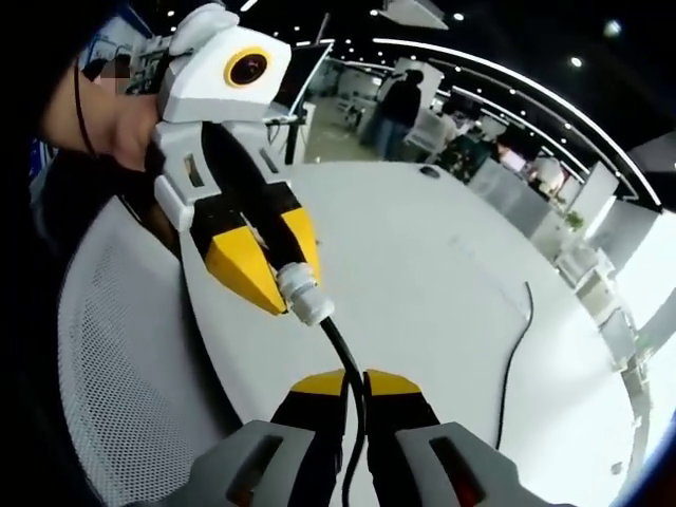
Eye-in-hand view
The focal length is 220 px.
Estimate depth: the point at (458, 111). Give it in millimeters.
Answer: 2513 mm.
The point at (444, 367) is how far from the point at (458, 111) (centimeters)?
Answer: 365.3 cm.
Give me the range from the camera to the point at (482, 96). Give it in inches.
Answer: 132.7 in.
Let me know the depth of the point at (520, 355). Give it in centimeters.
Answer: 33.4 cm.
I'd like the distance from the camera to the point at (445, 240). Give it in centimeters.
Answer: 54.1 cm.
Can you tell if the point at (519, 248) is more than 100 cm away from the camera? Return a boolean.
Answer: False
